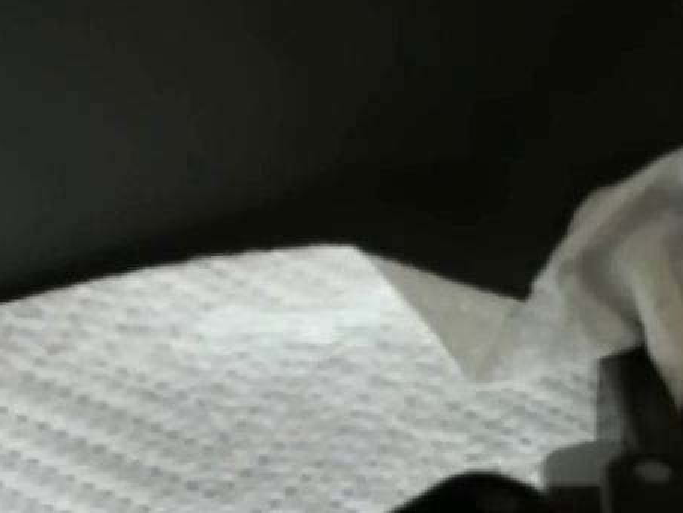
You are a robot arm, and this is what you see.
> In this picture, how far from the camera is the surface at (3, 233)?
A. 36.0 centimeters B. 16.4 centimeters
B
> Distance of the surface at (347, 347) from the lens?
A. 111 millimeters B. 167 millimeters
B
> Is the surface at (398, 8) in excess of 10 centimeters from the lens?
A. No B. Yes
B
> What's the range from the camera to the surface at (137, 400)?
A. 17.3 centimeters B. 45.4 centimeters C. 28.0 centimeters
A
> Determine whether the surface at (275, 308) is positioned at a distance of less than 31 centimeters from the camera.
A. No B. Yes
B
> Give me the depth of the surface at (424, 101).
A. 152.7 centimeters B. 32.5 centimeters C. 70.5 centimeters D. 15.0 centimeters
D
